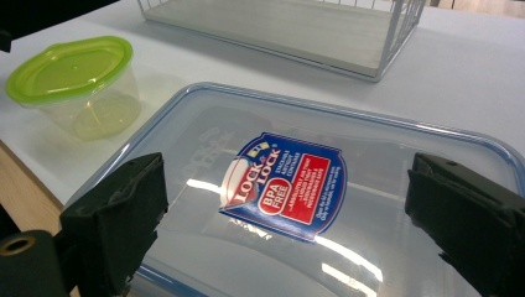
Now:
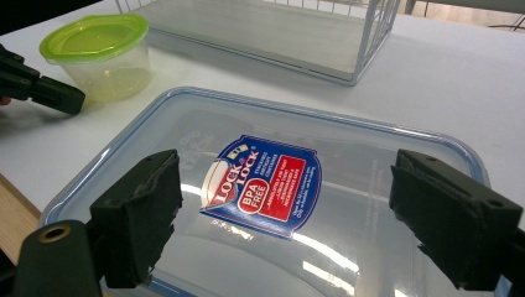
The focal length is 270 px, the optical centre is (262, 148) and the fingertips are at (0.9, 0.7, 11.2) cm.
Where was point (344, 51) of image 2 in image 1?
[368, 46]
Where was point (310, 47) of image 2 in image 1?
[331, 42]
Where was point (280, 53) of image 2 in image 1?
[300, 49]
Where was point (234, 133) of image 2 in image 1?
[255, 130]
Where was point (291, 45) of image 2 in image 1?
[312, 40]
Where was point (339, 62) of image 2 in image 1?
[363, 57]
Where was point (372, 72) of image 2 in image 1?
[397, 67]
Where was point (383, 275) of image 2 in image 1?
[410, 282]
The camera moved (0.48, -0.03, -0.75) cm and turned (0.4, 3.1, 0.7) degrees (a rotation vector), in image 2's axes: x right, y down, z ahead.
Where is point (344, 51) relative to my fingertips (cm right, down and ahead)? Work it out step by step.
Same point in image 1: (368, 46)
Lens distortion: small
With the camera's turn undone = (368, 46) rotated by (-0.4, -3.1, -0.7) degrees = (350, 49)
Shift in x = 350 - 344 = 6 px, too small to triangulate
Depth by eye: about 32.8 cm
Right of the camera = (x - centre x) * depth / focal length = (344 - 262) * 32.8 / 270 = 10.0 cm
Down from the camera = (y - centre y) * depth / focal length = (51 - 148) * 32.8 / 270 = -11.8 cm
Offset = (right, down, depth) - fingertips = (10.0, -11.8, 32.8) - (0.9, 0.7, 11.2) = (9.1, -12.5, 21.6) cm
Between the fingers? no
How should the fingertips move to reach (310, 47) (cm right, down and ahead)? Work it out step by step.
Same point in image 1: (331, 42)
Lens distortion: small
With the camera's turn undone = (331, 42) rotated by (-0.4, -3.1, -0.7) degrees = (314, 45)
Shift in x = 314 - 310 = 4 px, too small to triangulate
Depth by eye: about 33.7 cm
Right of the camera = (x - centre x) * depth / focal length = (310 - 262) * 33.7 / 270 = 6.0 cm
Down from the camera = (y - centre y) * depth / focal length = (47 - 148) * 33.7 / 270 = -12.6 cm
Offset = (right, down, depth) - fingertips = (6.0, -12.6, 33.7) - (0.9, 0.7, 11.2) = (5.1, -13.3, 22.5) cm
Between the fingers? no
